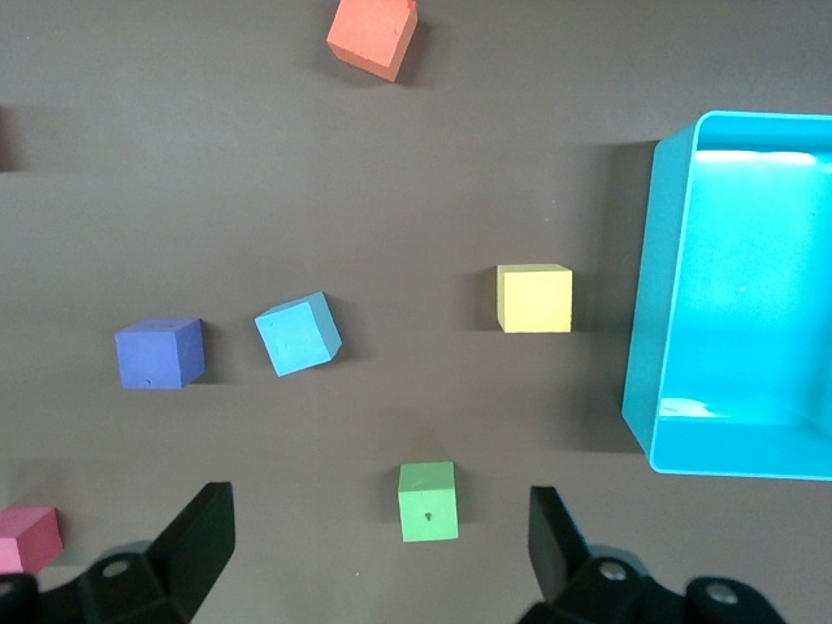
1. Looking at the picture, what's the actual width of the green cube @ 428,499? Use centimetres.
6.2 cm.
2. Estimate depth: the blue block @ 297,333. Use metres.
0.494 m.
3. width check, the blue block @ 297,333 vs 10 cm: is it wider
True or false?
False.
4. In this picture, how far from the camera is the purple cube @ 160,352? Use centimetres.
50.1 cm.
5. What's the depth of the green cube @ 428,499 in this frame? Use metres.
0.530 m.
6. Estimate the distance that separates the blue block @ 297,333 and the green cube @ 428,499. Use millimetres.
222 mm.
